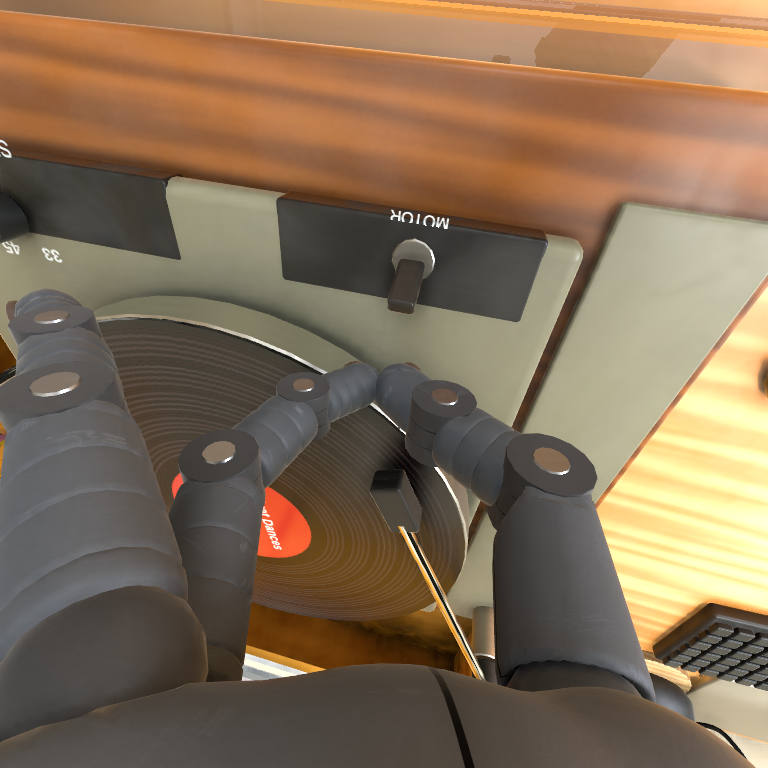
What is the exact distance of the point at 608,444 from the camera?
0.206 metres

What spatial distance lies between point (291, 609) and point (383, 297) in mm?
310

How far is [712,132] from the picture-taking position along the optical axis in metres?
0.127

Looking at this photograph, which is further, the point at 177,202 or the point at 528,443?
the point at 177,202

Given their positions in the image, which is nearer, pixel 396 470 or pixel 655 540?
pixel 396 470

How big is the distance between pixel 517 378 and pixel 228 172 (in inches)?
6.35

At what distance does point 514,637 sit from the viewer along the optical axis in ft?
0.206

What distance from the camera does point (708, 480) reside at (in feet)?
1.036

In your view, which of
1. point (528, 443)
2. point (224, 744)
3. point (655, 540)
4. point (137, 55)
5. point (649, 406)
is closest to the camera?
point (224, 744)

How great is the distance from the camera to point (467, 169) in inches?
5.84

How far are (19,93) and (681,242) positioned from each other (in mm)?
283

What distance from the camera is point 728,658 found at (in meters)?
0.432

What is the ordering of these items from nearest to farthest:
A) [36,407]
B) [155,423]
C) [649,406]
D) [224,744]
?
[224,744]
[36,407]
[649,406]
[155,423]

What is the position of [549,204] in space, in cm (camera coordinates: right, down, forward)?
(6.5, -7.0, 14.9)

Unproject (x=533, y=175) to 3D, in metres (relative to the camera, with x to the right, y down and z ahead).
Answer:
(0.057, -0.079, 0.145)

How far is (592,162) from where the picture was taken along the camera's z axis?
13.8cm

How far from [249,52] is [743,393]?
1.141 ft

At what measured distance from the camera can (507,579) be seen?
72 millimetres

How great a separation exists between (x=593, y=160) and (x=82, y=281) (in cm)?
24.8

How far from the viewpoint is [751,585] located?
0.382 meters

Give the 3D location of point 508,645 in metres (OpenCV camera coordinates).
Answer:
(0.021, 0.043, 0.063)

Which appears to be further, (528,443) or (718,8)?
(718,8)

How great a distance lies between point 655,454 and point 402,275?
0.286 m
